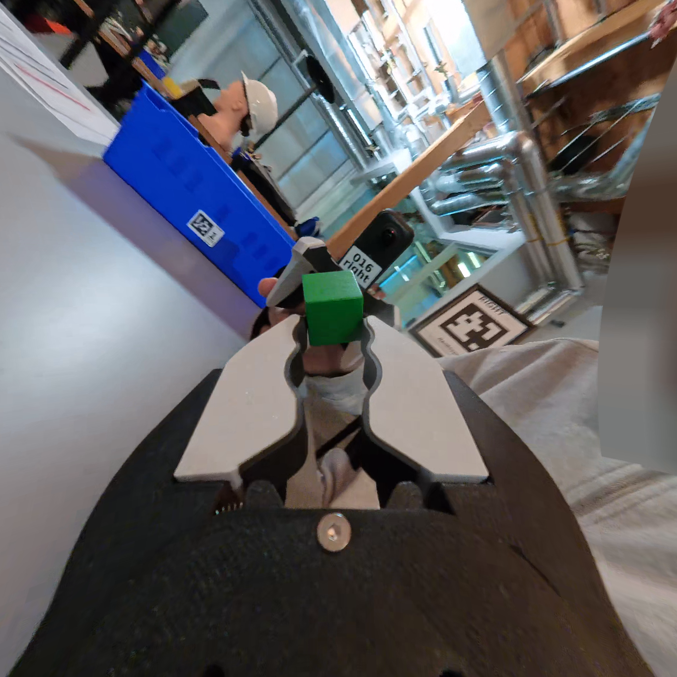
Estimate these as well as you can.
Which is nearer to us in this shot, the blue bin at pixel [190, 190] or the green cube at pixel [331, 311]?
The green cube.
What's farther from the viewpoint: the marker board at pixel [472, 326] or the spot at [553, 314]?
The spot at [553, 314].
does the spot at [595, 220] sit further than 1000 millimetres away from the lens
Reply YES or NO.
YES.
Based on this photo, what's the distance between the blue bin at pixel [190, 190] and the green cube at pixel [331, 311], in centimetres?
~35.5 centimetres.
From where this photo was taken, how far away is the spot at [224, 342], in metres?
~0.283 metres.
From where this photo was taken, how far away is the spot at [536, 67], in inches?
~91.3 inches.
